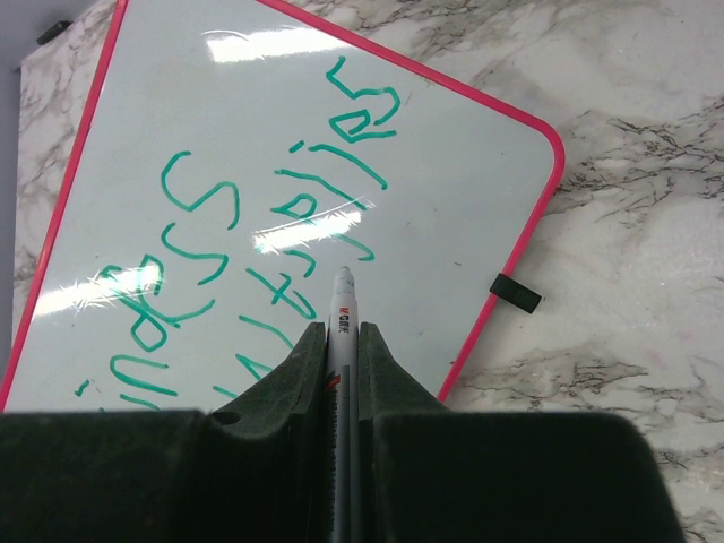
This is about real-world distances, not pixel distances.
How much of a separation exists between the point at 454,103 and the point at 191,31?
0.159 m

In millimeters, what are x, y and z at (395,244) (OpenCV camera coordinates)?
(19, -18, 274)

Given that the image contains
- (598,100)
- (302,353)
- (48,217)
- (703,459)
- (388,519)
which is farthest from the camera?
(48,217)

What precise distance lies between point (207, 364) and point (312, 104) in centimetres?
18.0

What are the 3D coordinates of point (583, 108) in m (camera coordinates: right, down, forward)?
(0.141, -0.107, 0.285)

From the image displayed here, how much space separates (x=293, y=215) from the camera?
0.900 ft

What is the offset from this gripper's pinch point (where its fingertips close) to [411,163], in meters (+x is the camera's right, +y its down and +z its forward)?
(0.034, -0.085, 0.116)

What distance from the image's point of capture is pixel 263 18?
0.835ft

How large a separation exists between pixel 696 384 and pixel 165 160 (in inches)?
13.23

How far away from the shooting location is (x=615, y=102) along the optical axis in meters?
0.275

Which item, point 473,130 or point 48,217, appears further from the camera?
point 48,217

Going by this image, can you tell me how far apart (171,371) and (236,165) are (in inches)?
5.69

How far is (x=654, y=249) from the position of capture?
26.0 centimetres

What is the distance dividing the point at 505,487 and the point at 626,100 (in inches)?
12.20

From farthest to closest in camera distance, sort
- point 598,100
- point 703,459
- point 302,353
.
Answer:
1. point 598,100
2. point 703,459
3. point 302,353

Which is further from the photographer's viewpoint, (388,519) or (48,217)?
(48,217)

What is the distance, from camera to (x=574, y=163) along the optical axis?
285 millimetres

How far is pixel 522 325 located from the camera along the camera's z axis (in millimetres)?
294

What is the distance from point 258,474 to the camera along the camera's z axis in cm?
4.1

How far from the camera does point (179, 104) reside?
10.46 inches

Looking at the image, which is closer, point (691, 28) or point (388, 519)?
point (388, 519)

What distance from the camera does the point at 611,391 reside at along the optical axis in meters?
0.265

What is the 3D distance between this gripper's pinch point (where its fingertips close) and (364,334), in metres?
0.022

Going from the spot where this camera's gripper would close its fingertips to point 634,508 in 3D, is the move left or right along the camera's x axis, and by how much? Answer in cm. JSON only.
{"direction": "right", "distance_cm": 2.6}

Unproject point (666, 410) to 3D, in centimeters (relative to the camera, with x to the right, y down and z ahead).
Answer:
(17.3, 7.8, 25.1)

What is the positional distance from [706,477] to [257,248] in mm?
287

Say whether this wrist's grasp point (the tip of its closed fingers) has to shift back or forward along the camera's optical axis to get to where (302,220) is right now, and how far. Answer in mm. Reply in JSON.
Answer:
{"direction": "forward", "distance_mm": 126}
